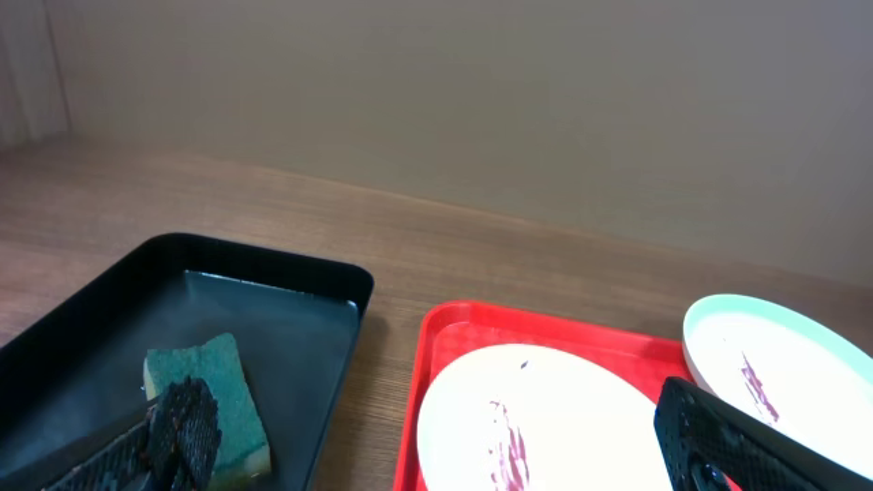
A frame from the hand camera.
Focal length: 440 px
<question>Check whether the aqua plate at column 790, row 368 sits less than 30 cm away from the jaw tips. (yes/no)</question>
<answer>No</answer>
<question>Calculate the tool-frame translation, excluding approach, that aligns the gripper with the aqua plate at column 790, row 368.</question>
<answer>Right 32.2 cm, down 20.4 cm</answer>
